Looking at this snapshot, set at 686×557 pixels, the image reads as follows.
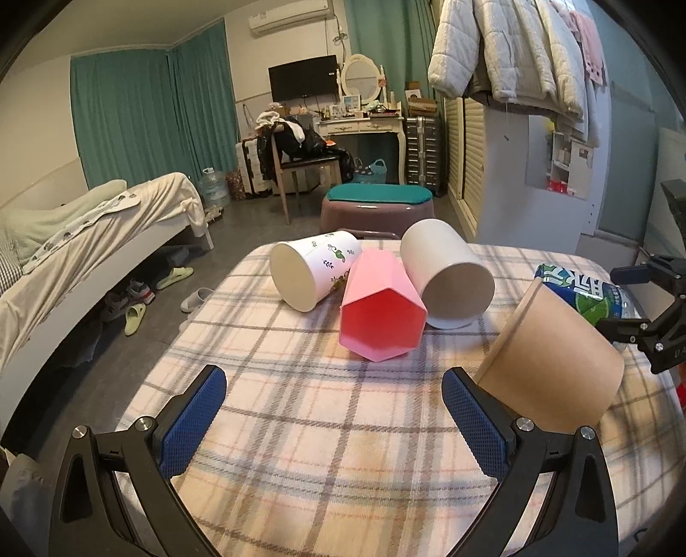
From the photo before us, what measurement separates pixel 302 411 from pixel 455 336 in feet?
0.469

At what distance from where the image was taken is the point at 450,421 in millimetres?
152

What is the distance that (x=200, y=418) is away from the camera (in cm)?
8.0

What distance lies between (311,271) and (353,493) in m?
0.174

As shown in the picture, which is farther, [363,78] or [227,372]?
[363,78]

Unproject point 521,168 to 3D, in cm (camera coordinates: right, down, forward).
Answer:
(80.2, -53.3, 81.5)

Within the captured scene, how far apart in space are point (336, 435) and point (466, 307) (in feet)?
0.497

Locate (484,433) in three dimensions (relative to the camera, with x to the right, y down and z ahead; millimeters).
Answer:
(49, 46, 67)

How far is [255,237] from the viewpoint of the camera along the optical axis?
172.6 cm

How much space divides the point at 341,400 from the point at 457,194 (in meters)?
1.939

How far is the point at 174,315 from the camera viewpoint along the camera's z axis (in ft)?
3.682

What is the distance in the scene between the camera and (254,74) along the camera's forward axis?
205.8 cm

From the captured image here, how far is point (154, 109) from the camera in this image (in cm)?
208.8

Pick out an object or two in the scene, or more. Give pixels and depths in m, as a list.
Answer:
- plaid table (300, 429): 0.164 m

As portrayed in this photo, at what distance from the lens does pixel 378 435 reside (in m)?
0.154

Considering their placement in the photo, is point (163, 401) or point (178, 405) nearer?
point (178, 405)

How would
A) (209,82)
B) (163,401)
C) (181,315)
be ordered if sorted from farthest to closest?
1. (209,82)
2. (181,315)
3. (163,401)

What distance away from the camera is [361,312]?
0.597 ft
